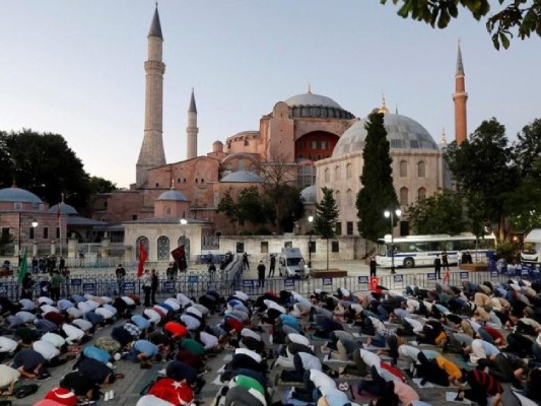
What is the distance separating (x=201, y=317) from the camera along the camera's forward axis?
1232 cm

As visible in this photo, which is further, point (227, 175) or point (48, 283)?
point (227, 175)

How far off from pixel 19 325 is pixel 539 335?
13.0 metres

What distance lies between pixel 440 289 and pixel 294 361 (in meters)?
9.05

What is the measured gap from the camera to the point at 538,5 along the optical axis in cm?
467

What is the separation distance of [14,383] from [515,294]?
12933 millimetres

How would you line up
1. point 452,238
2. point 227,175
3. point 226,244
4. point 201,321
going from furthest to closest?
point 227,175, point 226,244, point 452,238, point 201,321

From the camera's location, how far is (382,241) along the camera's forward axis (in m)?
30.6

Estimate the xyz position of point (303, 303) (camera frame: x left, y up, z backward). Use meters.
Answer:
(-1.00, -2.99, -13.75)

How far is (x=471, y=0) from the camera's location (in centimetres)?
409

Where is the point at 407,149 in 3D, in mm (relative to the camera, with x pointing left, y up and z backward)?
(-12336, 4796, -41098)

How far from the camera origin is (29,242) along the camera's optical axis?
128ft

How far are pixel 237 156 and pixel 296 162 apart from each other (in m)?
7.91

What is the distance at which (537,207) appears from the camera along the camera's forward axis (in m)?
27.7

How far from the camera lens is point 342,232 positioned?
145 feet

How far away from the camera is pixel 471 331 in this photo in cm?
1054

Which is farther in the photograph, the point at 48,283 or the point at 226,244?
the point at 226,244

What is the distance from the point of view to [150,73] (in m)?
58.5

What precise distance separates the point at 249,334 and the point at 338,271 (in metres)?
14.6

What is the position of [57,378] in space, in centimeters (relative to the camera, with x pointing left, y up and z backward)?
(416, -343, -945)

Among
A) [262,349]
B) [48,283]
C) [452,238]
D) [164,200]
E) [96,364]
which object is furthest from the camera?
[164,200]

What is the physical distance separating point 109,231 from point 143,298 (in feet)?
120
